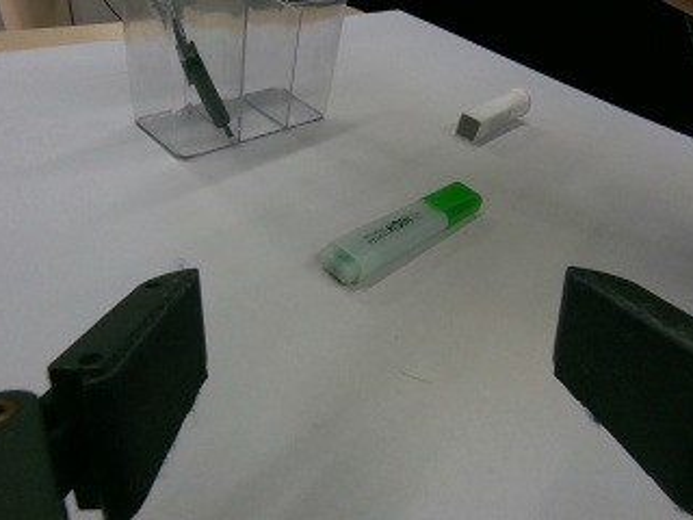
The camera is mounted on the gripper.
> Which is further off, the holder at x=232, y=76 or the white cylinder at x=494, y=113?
the white cylinder
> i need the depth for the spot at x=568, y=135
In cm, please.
around 42.8 centimetres
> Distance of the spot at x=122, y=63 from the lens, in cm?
around 36.8 centimetres
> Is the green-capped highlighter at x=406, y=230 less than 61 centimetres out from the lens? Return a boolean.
true
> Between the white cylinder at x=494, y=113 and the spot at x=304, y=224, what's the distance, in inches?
around 8.2 inches
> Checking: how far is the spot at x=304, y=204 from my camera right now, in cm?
around 27.4 centimetres
